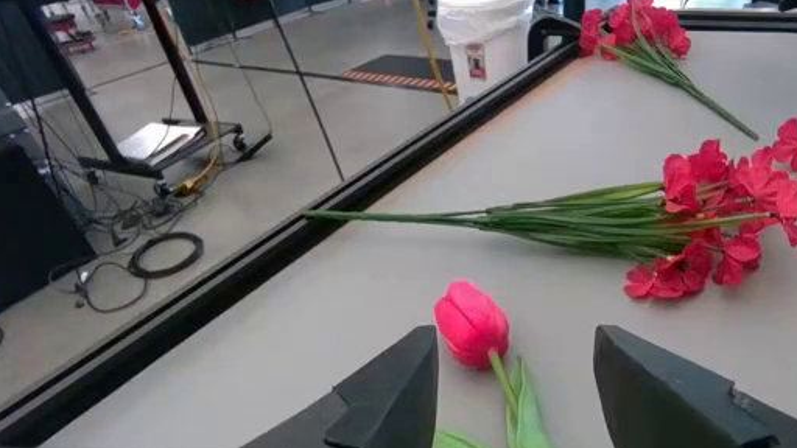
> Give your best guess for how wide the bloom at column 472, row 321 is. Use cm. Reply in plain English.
Looks like 3.9 cm.
